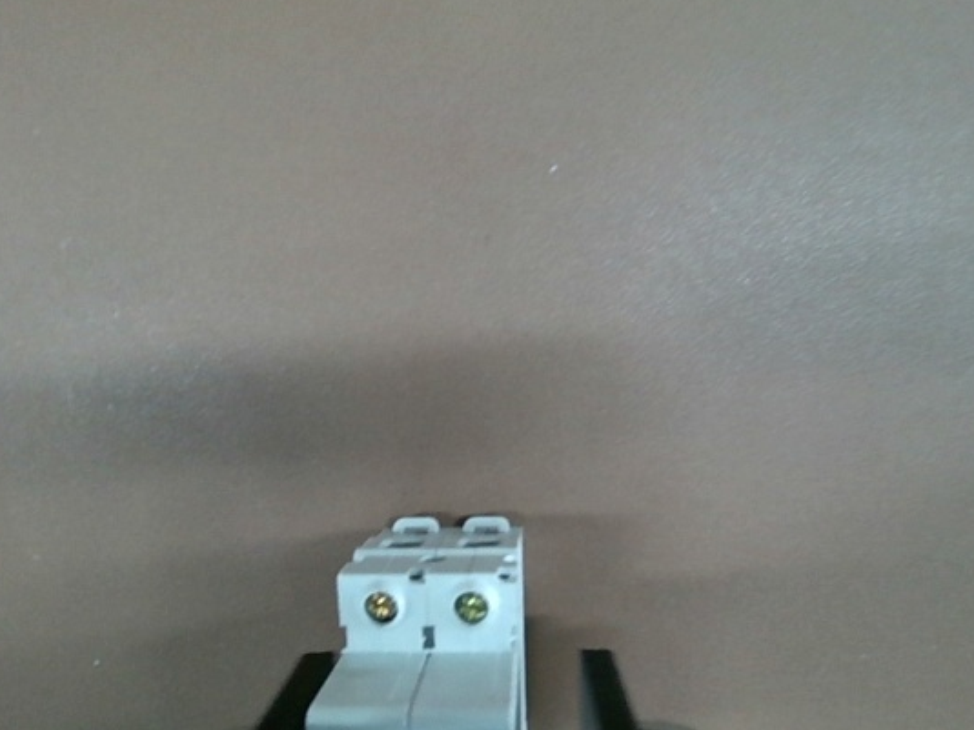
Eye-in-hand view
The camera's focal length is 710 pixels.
### What about the breaker at pixel (415, 723), within 5 inches of the jaw tips?
Yep

